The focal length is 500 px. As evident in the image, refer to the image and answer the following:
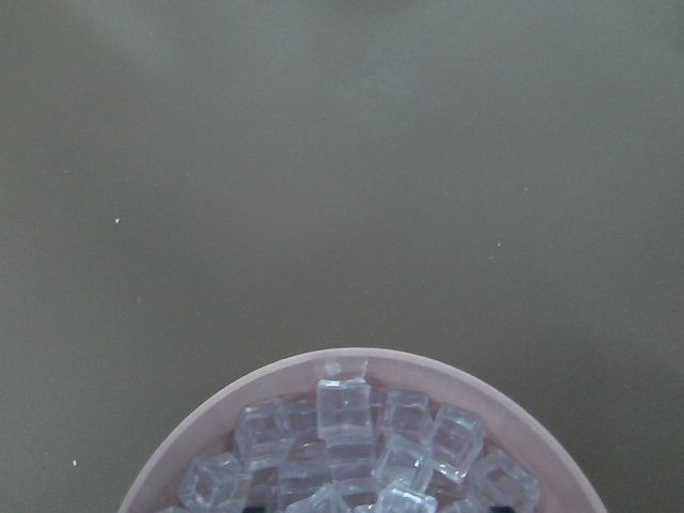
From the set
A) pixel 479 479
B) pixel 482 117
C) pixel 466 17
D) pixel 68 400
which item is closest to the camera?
pixel 479 479

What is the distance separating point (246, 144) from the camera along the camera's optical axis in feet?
1.150

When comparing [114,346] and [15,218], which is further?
[15,218]

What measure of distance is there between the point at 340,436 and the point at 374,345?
8.1cm

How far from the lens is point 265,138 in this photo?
0.350 metres

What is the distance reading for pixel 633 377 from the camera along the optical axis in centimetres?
27.8

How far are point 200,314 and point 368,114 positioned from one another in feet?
0.580

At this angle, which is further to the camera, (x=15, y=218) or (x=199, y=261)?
(x=15, y=218)

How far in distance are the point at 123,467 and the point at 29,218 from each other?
0.186 meters

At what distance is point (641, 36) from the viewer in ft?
1.130

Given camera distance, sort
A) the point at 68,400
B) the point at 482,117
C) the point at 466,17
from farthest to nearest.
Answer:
the point at 466,17 > the point at 482,117 > the point at 68,400

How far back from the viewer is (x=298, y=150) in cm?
34.5

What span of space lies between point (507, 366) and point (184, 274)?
0.685 feet

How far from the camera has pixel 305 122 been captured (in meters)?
0.351

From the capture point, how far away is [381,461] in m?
0.223

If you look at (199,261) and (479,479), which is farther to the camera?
(199,261)

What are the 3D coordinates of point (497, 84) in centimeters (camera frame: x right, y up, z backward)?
(10.7, 12.1, -34.4)

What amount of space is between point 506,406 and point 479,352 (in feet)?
0.266

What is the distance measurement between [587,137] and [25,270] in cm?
38.7

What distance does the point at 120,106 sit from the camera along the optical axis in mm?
372

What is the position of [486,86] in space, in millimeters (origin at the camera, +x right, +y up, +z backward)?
(100, 120, -345)

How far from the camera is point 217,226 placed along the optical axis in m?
0.334

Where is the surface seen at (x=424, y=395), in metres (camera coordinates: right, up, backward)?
(0.038, -0.062, -0.227)
